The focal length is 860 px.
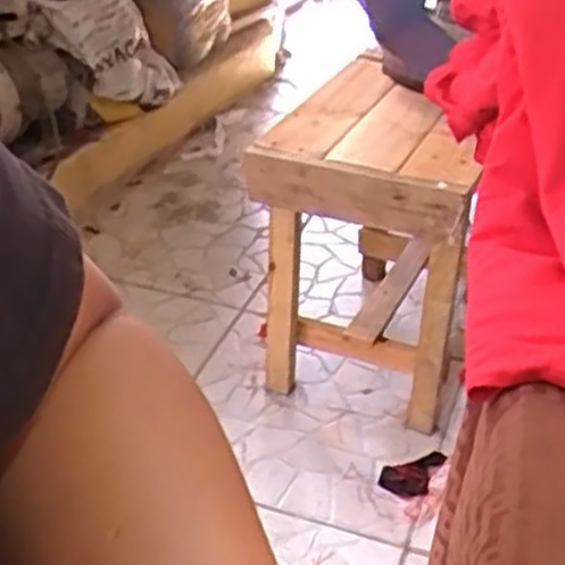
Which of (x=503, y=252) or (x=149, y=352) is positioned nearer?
(x=149, y=352)

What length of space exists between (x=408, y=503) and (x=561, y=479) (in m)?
0.878

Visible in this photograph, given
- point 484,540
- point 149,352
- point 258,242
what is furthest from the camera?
point 258,242

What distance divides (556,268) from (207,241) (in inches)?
57.02

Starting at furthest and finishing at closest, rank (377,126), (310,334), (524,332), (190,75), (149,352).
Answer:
(190,75) > (310,334) > (377,126) > (524,332) > (149,352)

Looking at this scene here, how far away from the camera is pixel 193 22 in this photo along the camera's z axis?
2170 mm

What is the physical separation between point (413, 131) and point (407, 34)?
158 millimetres

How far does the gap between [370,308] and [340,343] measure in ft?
0.259

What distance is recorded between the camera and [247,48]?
2.350 metres

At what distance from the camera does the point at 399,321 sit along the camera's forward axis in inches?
63.62

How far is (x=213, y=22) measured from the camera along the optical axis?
2174mm

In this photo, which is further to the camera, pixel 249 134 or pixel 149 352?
pixel 249 134

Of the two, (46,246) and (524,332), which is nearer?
(46,246)

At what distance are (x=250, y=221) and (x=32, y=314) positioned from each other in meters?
1.621

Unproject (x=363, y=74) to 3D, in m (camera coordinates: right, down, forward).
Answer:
(0.129, -0.327, 1.394)

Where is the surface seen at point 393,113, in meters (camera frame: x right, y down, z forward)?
(0.158, -0.237, 1.234)

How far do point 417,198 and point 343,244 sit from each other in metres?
0.721

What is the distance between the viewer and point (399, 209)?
3.551 feet

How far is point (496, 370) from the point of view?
0.424 metres

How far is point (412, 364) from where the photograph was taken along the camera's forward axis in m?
1.334

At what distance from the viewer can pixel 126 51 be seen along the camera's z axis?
70.34 inches

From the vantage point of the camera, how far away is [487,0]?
0.588 meters

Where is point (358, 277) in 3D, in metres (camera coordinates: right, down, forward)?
(0.147, -0.008, 1.666)
